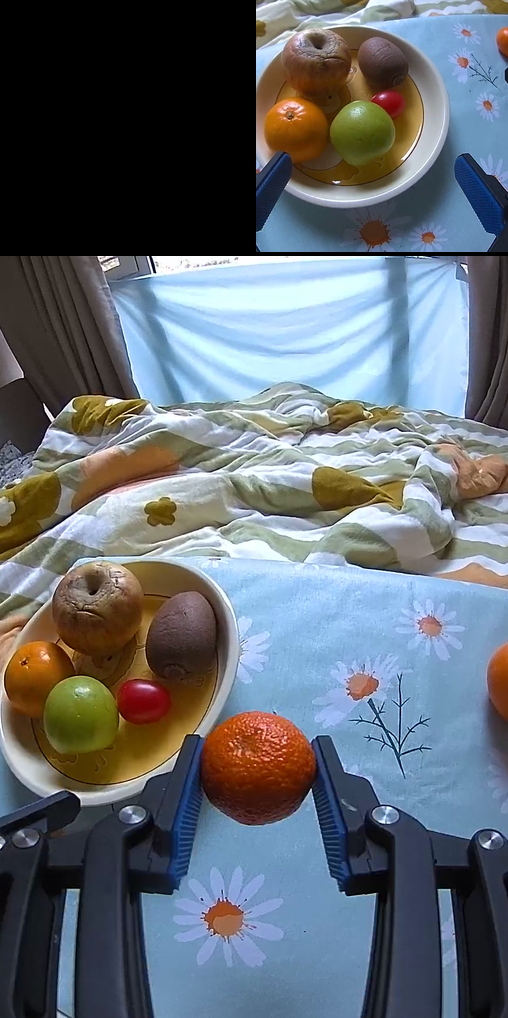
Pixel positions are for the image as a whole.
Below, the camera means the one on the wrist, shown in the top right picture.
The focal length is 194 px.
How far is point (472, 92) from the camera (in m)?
0.228
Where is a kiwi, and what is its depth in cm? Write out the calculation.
Location: (383, 63)
Opposite edges: (362, 73), (402, 52)
Size in the image = √((402 − 362)² + (73 − 52)²) = 45 px
Real size ≈ 4.8 cm
Distance from the camera = focal length × real size ÷ size in the image = 194 × 4.8 ÷ 45 = 20.7 cm
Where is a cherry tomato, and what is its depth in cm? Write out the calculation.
Location: (389, 103)
Opposite edges: (379, 93), (403, 111)
Size in the image = √((403 − 379)² + (111 − 93)²) = 30 px
Real size ≈ 2.9 cm
Distance from the camera = focal length × real size ÷ size in the image = 194 × 2.9 ÷ 30 = 18.8 cm
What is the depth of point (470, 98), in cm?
22.3
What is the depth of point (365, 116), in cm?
14.3
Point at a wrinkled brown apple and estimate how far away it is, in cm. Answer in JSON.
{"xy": [316, 62], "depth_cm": 15.5}
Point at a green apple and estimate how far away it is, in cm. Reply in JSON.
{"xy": [362, 132], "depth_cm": 13.9}
